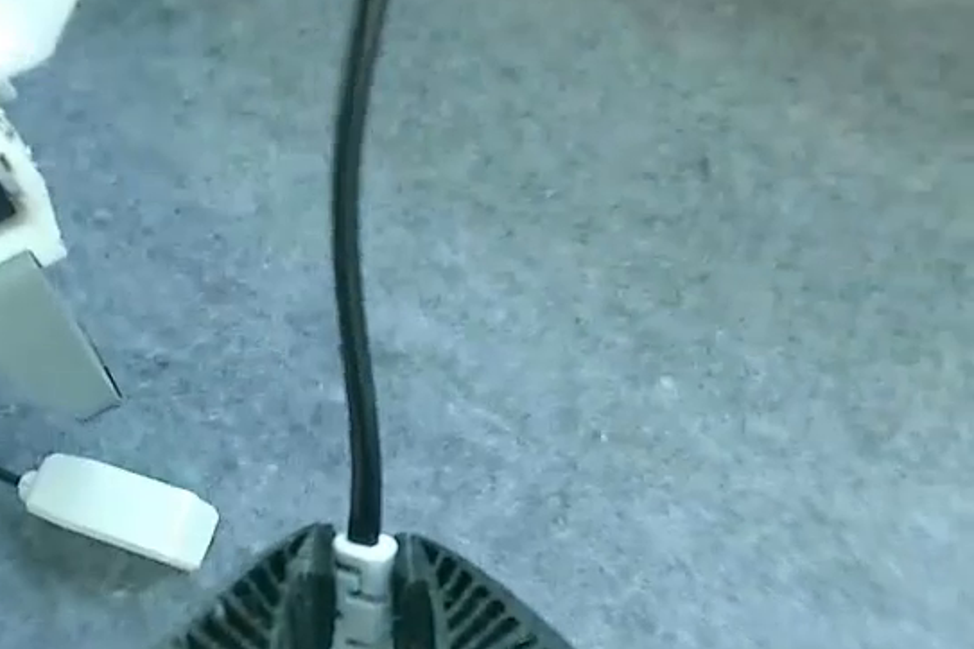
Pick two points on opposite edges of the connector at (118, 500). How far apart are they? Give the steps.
True span: about 2.0 cm
Endpoints: (104, 543), (129, 472)
Span in the image = sqrt((129 - 104)^2 + (543 - 472)^2) = 75 px
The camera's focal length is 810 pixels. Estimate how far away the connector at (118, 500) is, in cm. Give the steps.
Depth = focal length * true span / span in the image = 810 * 2.0 / 75 = 21.6 cm
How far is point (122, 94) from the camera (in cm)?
31.2
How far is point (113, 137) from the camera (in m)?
0.304
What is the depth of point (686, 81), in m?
0.333
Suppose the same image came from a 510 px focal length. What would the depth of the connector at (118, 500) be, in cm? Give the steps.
Depth = focal length * true span / span in the image = 510 * 2.0 / 75 = 13.6 cm
